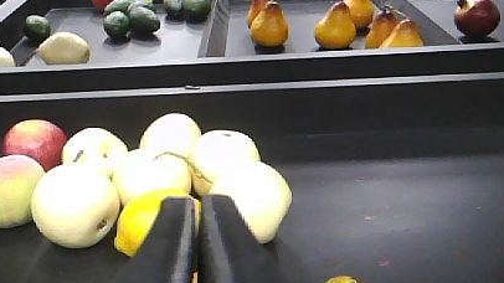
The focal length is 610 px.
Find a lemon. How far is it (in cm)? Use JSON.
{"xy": [138, 217], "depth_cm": 56.5}
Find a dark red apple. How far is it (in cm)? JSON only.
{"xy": [477, 16], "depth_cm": 113.1}
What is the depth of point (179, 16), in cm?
146.7
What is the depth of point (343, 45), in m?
1.15
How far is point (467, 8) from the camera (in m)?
1.15
